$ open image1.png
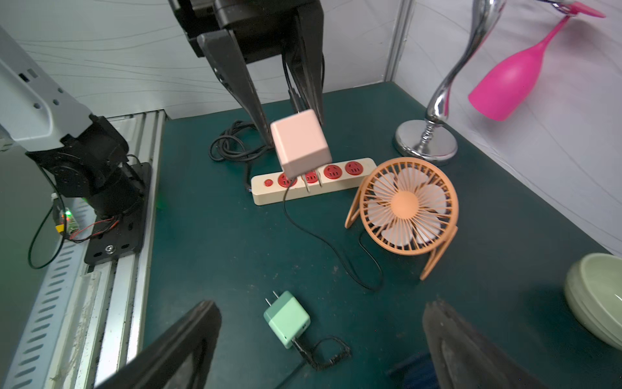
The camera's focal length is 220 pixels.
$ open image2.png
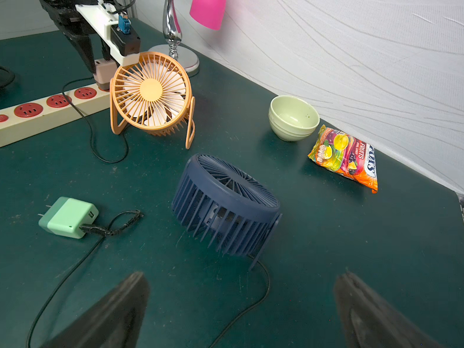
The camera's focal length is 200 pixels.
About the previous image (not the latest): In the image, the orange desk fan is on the right.
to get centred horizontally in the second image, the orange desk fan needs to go right.
